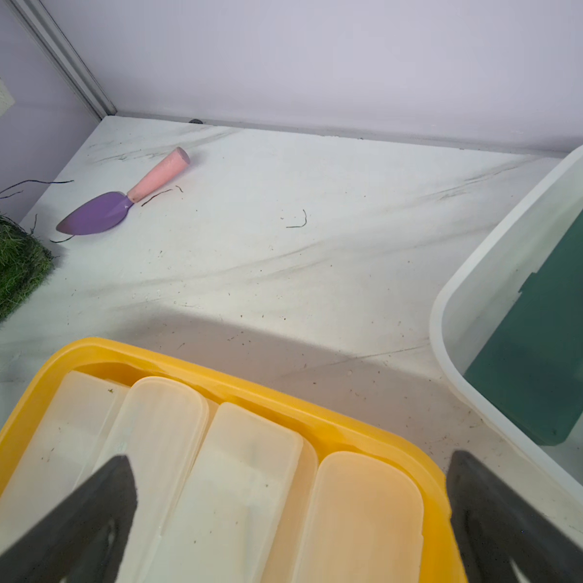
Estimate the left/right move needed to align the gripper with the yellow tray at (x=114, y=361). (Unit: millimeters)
155 mm to the left, more or less.
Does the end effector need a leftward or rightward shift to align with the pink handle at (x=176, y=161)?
Easy: left.
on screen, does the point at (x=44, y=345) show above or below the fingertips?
In the photo, the point at (x=44, y=345) is above the fingertips.
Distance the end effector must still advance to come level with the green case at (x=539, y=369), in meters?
Around 0.126 m forward.
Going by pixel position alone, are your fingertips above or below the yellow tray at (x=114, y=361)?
In the image, the fingertips are below the yellow tray at (x=114, y=361).
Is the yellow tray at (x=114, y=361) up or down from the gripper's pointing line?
You'd move down.
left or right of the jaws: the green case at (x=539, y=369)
Right, judging by the image.
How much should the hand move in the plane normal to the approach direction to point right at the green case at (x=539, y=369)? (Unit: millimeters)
Go 183 mm to the right and 70 mm down.
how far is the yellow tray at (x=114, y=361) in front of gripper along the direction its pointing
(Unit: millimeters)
Around 171 mm to go.
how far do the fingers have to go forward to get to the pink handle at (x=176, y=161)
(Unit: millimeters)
About 406 mm, forward only.
